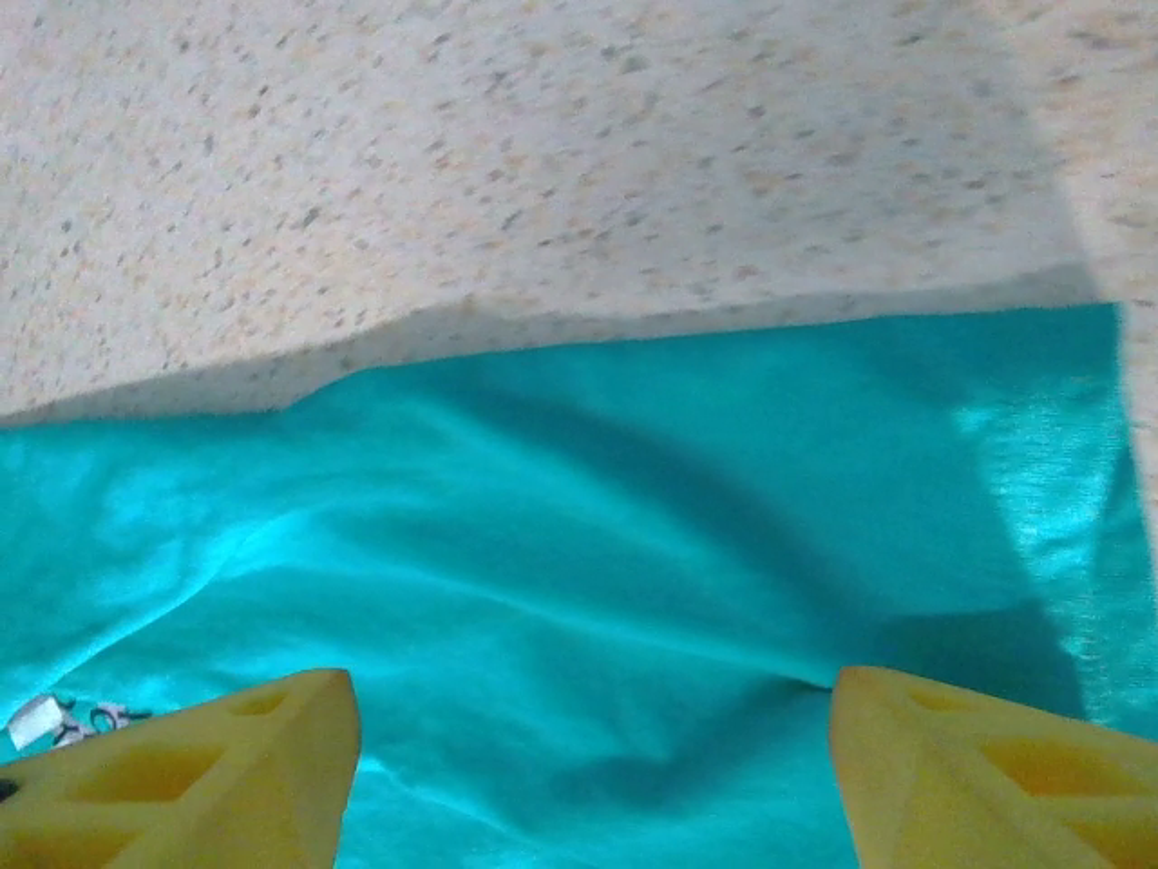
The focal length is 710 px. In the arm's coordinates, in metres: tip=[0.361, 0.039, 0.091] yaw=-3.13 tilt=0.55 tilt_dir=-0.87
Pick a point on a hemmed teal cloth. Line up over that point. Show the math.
Hemmed teal cloth: pixel (592, 571)
Going straight down, the gripper lands at: (709, 577)
Offset right in the picture ≈ -0.029 m
Offset up in the picture ≈ -0.001 m
Picture right, in the arm's axes = (cos(yaw), sin(yaw)) = (cos(-3.13), sin(-3.13)) = (-1.000, -0.012)
Picture up, in the arm's axes = (-sin(yaw), cos(yaw)) = (0.012, -1.000)
Move = offset right * picture right + offset up * picture up = -0.029 * (-1.000, -0.012) + (-0.001) * (0.012, -1.000) = (0.029, 0.001) m
Goal = tip + move = (0.361, 0.039) + (0.029, 0.001) = (0.390, 0.040) m
Length of the move = sqrt(0.029^2 + 0.001^2) = 0.029 m
Lined up before the move (within 0.02 m)? 0.029 >= 0.02, so no
